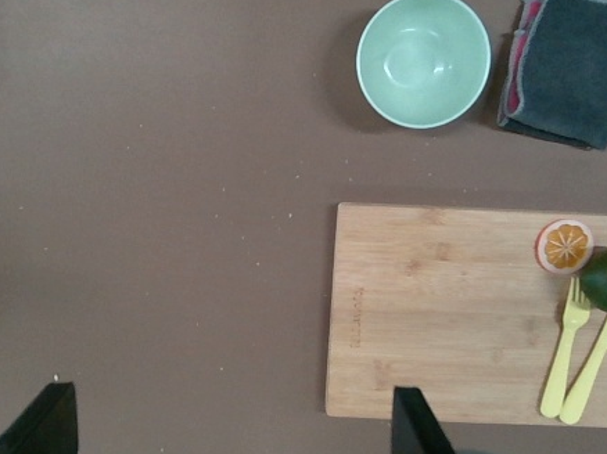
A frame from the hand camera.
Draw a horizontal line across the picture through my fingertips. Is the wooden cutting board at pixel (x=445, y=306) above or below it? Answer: above
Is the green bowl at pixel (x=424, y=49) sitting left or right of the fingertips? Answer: right
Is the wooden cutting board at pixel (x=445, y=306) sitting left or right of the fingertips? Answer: right
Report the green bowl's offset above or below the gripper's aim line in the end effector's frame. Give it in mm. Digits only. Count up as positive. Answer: 167
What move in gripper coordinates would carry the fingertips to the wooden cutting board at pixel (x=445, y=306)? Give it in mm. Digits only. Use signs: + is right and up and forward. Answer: (193, -93, 388)
